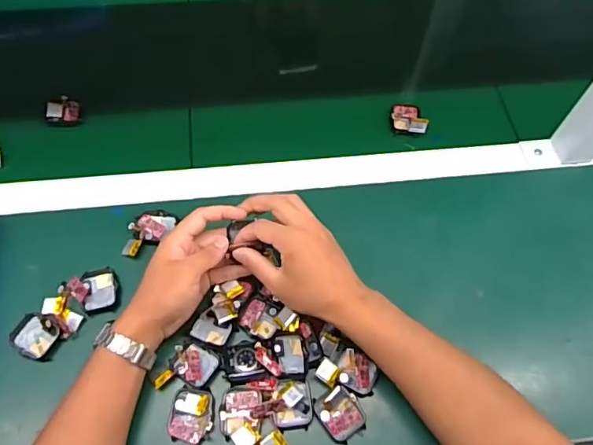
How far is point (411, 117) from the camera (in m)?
0.63
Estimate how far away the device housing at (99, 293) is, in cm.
52.5
